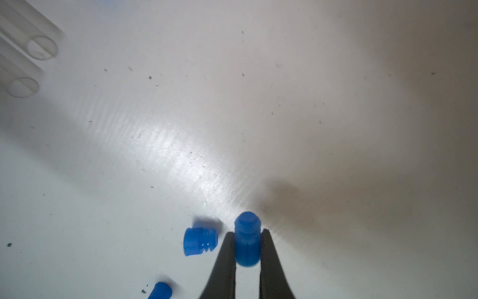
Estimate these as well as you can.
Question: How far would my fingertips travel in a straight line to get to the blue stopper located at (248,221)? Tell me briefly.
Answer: Straight-line range from the fingertips to the blue stopper located at (248,221): 0.018 metres.

